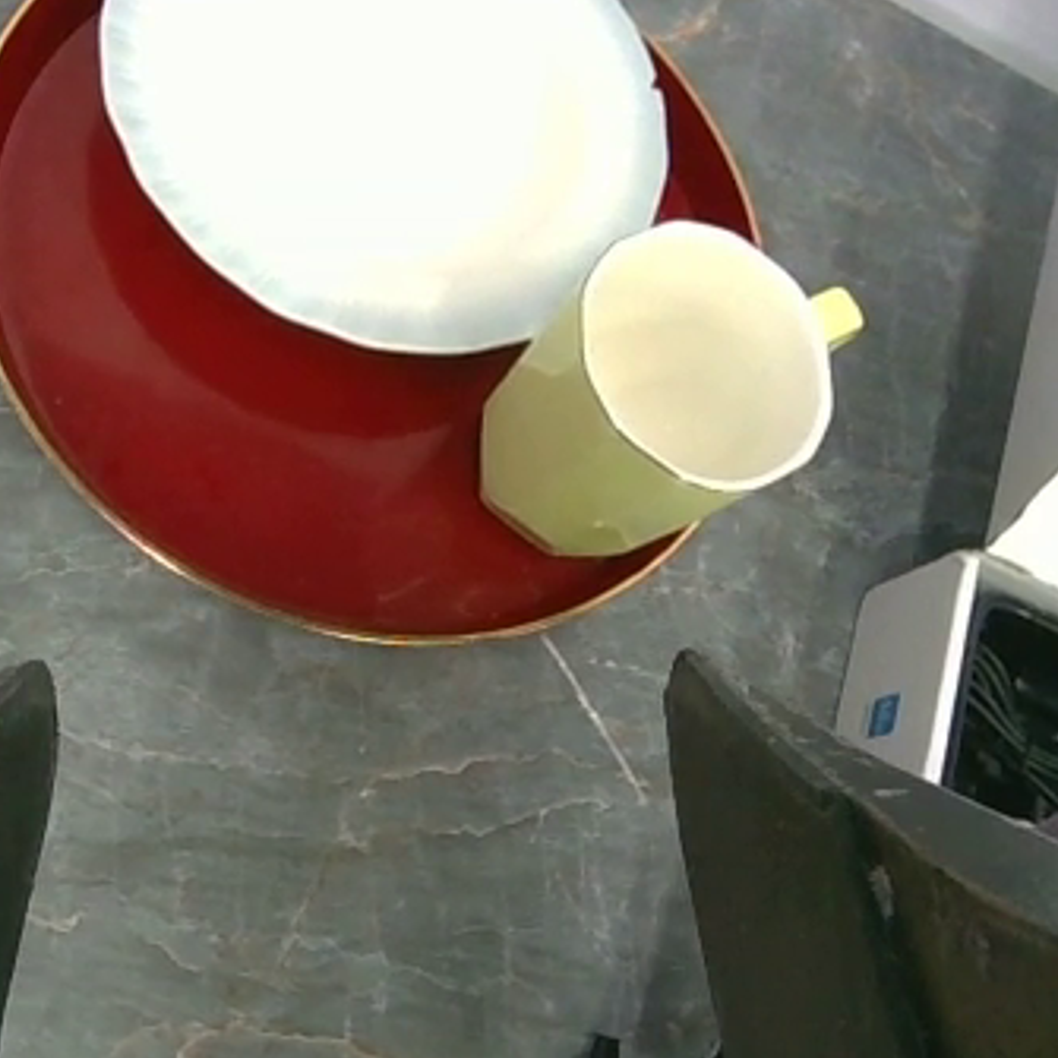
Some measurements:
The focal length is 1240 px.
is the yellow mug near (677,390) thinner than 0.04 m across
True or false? False.
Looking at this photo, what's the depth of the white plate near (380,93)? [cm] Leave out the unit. 46.0
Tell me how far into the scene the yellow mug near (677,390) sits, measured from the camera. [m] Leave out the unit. 0.381
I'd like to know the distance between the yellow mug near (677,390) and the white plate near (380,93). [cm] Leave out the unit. 17.0
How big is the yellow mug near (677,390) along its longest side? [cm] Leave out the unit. 11.4
